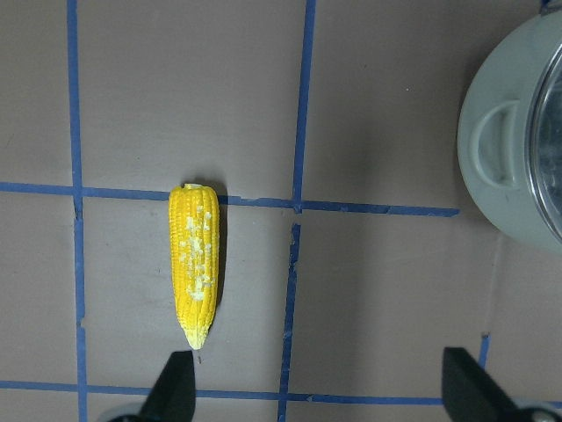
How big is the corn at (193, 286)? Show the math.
True size ≈ 18.1 cm
Opposite edges: (193, 184), (193, 348)
Size in pixels = 348 - 184 = 164 px
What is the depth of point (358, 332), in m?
0.482
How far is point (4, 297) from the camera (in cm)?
45.9
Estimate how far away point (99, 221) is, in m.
0.447
